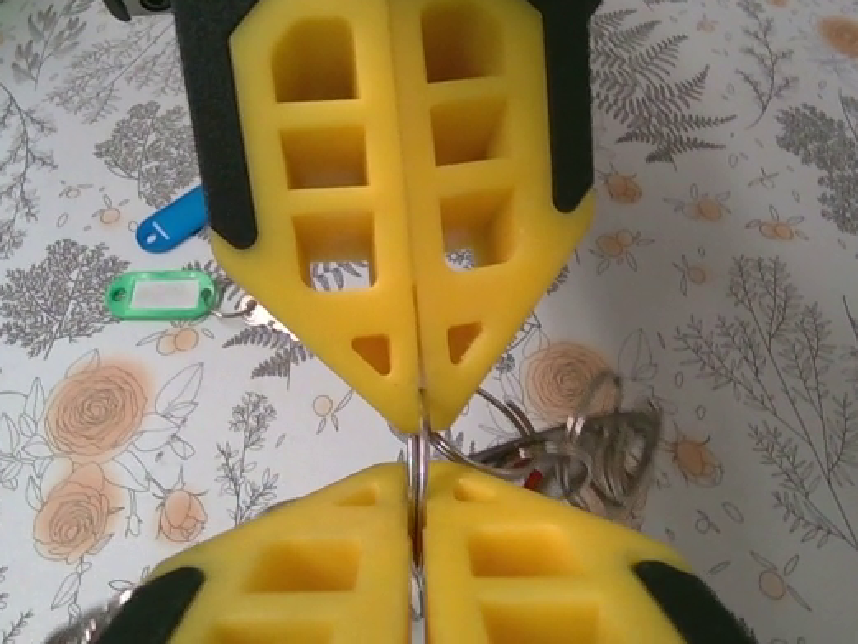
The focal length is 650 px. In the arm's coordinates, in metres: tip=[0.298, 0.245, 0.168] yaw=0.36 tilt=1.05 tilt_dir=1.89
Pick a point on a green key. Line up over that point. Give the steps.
Green key: at (158, 294)
Where the gripper would land: (379, 608)
Error right in the picture ≈ -0.100 m
Error up in the picture ≈ 0.124 m
Picture right, in the arm's axes = (cos(yaw), sin(yaw)) = (cos(0.36), sin(0.36)) = (0.936, 0.352)
Picture up, in the arm's axes = (-sin(yaw), cos(yaw)) = (-0.352, 0.936)
Move = error right × picture right + error up × picture up = -0.100 × (0.936, 0.352) + 0.124 × (-0.352, 0.936) = (-0.137, 0.081) m
Target = tip + move = (0.298, 0.245) + (-0.137, 0.081) = (0.161, 0.326) m
Length of the move = √((-0.137)² + 0.081²) = 0.159 m
Lined up before moving (within 0.02 m)? 0.159 ≥ 0.02, so no
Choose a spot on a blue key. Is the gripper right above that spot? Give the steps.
Blue key: at (172, 219)
Where the gripper would land: (379, 608)
Error right in the picture ≈ -0.100 m
Error up in the picture ≈ 0.162 m
Picture right, in the arm's axes = (cos(yaw), sin(yaw)) = (cos(0.36), sin(0.36)) = (0.936, 0.352)
Picture up, in the arm's axes = (-sin(yaw), cos(yaw)) = (-0.352, 0.936)
Move = error right × picture right + error up × picture up = -0.100 × (0.936, 0.352) + 0.162 × (-0.352, 0.936) = (-0.151, 0.116) m
Target = tip + move = (0.298, 0.245) + (-0.151, 0.116) = (0.147, 0.361) m
Length of the move = √((-0.151)² + 0.116²) = 0.190 m
Lined up (within 0.02 m)? 0.190 ≥ 0.02, so no
